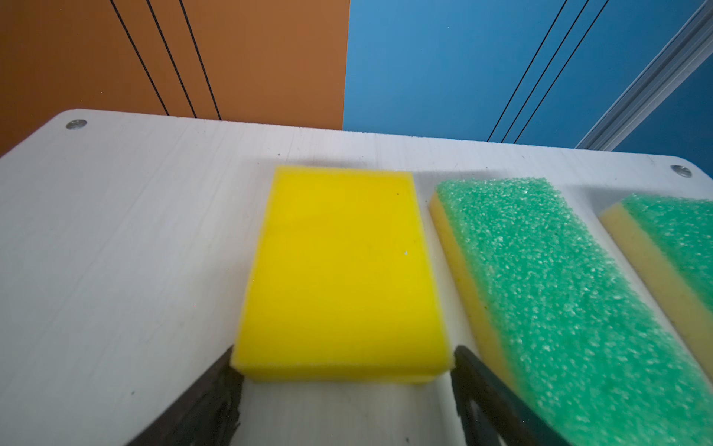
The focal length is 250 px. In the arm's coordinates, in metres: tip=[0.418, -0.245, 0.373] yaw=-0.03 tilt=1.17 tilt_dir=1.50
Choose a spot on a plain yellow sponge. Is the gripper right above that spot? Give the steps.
Plain yellow sponge: pixel (340, 270)
Spot straight below the gripper: (345, 363)
Gap right in the picture ~ -0.004 m
Gap up in the picture ~ 0.026 m
Picture right, in the arm's axes = (cos(yaw), sin(yaw)) = (cos(-0.03), sin(-0.03)) = (1.000, -0.030)
Picture up, in the arm's axes = (-sin(yaw), cos(yaw)) = (0.030, 1.000)
Move = gap right * picture right + gap up * picture up = -0.004 * (1.000, -0.030) + 0.026 * (0.030, 1.000) = (-0.003, 0.026) m
Goal = tip + move = (0.418, -0.245) + (-0.003, 0.026) = (0.415, -0.219) m
Distance to move = sqrt((-0.003)**2 + 0.026**2) = 0.026 m
Lined up (within 0.02 m)? 0.026 >= 0.02, so no
